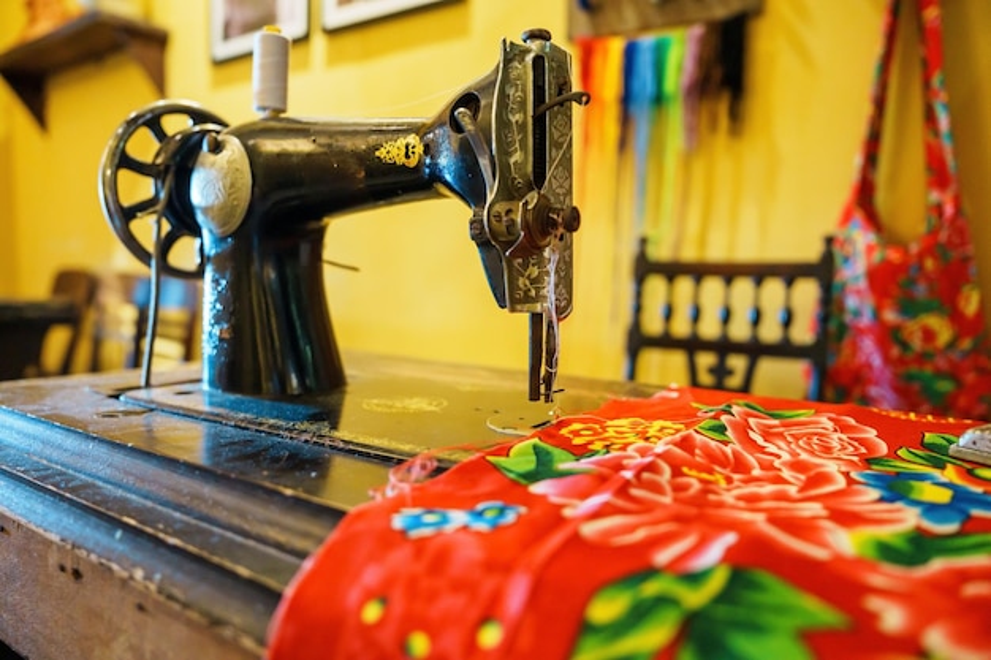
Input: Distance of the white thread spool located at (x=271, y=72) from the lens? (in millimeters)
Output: 711 mm.
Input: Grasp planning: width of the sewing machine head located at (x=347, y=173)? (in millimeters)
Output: 330 mm.
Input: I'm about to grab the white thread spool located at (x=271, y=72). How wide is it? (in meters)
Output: 0.027 m.
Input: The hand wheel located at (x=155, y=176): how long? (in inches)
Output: 5.0 in.
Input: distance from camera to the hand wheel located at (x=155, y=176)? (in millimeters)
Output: 708 mm.
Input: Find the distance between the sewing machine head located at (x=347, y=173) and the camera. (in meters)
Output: 0.654 m.
